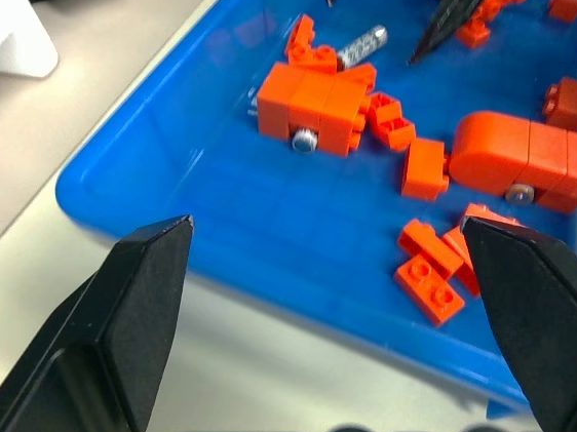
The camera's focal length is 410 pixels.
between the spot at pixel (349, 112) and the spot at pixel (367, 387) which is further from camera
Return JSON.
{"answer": "spot at pixel (349, 112)"}
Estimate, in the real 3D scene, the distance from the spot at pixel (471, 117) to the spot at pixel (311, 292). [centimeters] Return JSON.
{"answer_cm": 14.0}
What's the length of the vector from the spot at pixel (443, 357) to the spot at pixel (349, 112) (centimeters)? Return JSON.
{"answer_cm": 13.0}
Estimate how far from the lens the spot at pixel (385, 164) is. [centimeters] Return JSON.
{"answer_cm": 22.4}
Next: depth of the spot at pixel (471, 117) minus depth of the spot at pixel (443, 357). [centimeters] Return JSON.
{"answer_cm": 9.0}
